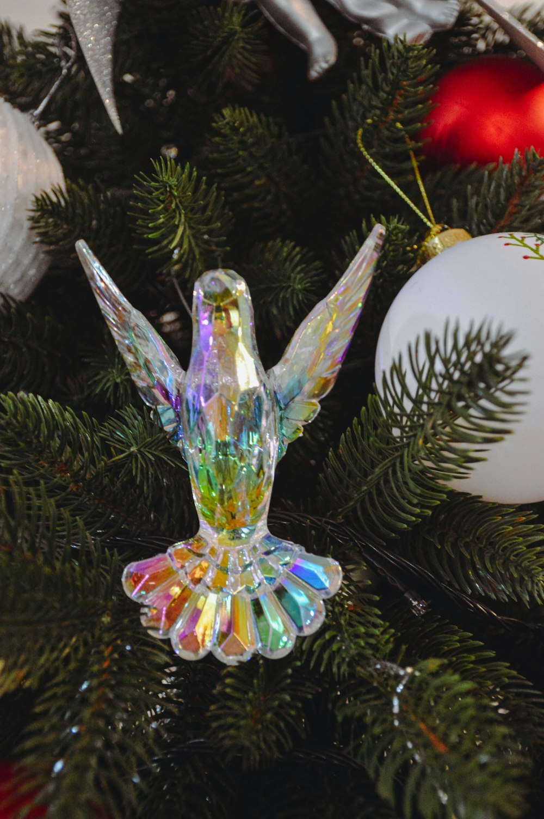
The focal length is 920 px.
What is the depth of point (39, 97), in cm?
33.4
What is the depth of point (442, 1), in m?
0.31
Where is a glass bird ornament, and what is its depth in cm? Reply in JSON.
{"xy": [233, 461], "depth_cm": 22.9}
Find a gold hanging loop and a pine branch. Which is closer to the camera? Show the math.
Gold hanging loop: at (435, 230), depth ≈ 29.2 cm
Pine branch: at (425, 432), depth ≈ 20.7 cm
Depths: 20.7 < 29.2
Closer: pine branch
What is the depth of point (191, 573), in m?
0.23
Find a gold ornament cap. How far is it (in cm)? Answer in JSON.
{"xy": [441, 240], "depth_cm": 28.3}
